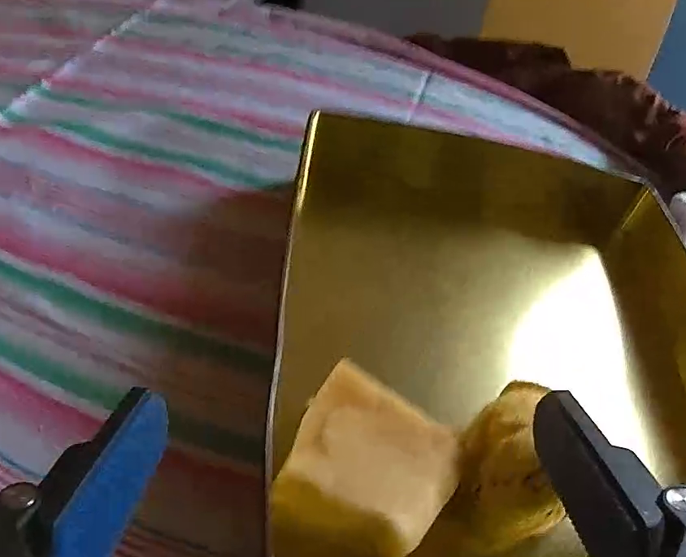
The z-distance from the camera to the point at [583, 428] is 94 millimeters.
The Euclidean distance from the point at [332, 531] to the point at [373, 173] measures 239 millimeters.
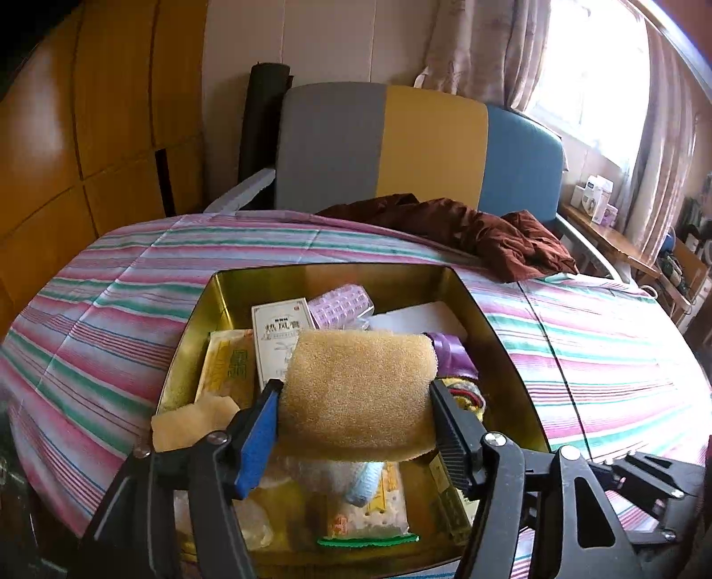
The z-distance from the camera to the point at [443, 138] is 775 millimeters.
The Euclidean distance from the point at [443, 138] to the point at [525, 147] measures 340 millimeters.
